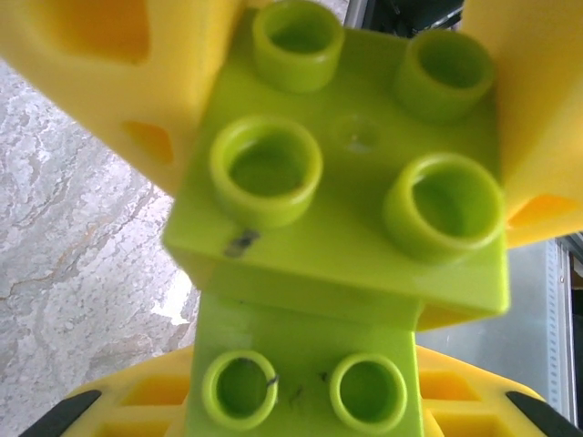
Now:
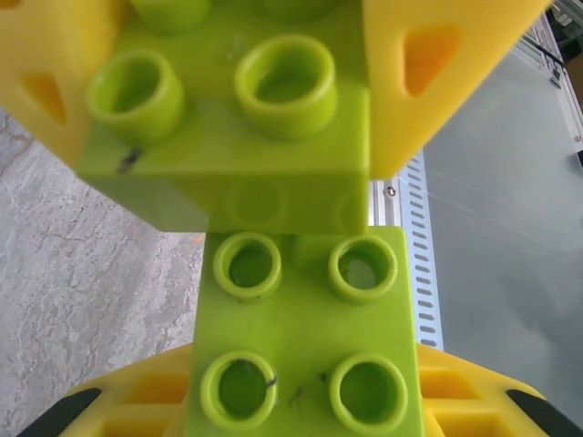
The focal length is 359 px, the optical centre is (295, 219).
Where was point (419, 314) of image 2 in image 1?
hidden
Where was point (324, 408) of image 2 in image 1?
on the gripper
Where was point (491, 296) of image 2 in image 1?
hidden
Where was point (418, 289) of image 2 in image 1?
hidden
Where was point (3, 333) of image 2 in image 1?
out of view
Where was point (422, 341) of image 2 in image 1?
hidden
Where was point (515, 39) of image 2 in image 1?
moved
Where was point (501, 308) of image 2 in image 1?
hidden
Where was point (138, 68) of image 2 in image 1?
moved
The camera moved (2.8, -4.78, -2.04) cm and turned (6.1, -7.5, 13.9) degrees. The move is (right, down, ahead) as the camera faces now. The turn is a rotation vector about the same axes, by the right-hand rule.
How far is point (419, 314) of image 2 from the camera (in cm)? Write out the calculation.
In image 1: hidden, so can't triangulate
Depth by eye ≈ 30.6 cm
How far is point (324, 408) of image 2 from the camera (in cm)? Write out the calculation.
In image 1: it moves with the camera, so can't triangulate
Depth by eye ≈ 4.7 cm
